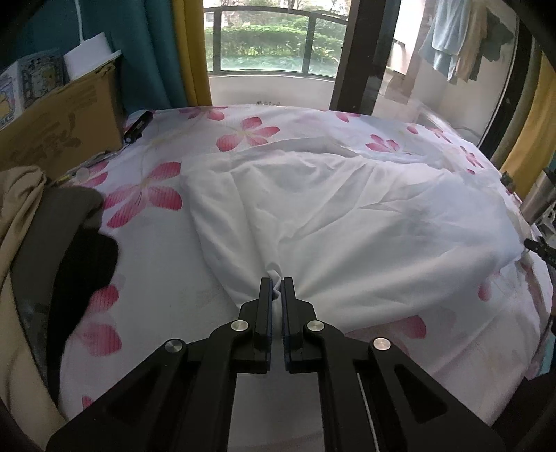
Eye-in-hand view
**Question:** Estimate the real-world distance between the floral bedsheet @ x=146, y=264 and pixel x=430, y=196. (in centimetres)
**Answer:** 30.1 centimetres

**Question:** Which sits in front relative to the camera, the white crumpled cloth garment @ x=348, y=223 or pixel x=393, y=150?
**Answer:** The white crumpled cloth garment @ x=348, y=223

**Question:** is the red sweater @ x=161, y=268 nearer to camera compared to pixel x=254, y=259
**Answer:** Red sweater not found

